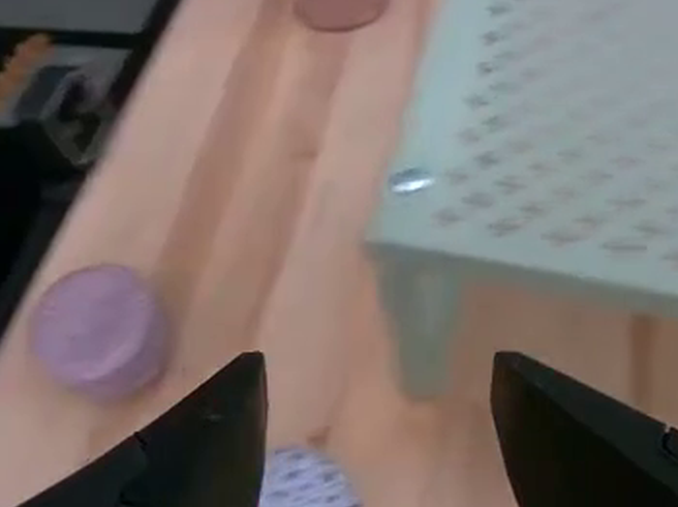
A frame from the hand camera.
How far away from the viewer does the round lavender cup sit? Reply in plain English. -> Looks like 0.290 meters.
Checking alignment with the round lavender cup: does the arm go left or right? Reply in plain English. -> Left for the round lavender cup.
